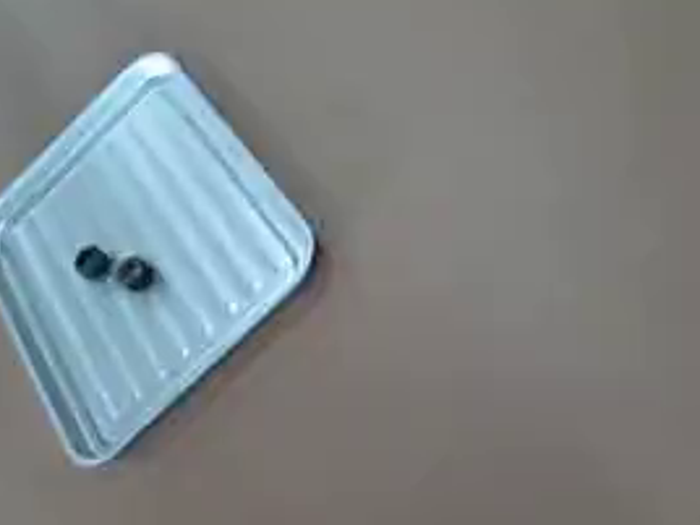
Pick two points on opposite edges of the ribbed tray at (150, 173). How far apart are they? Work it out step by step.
Real size ≈ 19.9 cm
Edge pixels: (21, 355), (243, 149)
Size in pixels = sqrt((243 - 21)^2 + (355 - 149)^2) = 303 px
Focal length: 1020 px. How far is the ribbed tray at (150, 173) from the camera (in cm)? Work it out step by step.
Distance from the camera = focal length * real size / size in pixels = 1020 * 19.9 / 303 = 67.0 cm
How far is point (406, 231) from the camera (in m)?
0.557
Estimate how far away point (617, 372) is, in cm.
47.0
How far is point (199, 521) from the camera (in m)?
0.560
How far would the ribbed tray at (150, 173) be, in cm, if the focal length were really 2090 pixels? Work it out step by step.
Distance from the camera = focal length * real size / size in pixels = 2090 * 19.9 / 303 = 137.3 cm
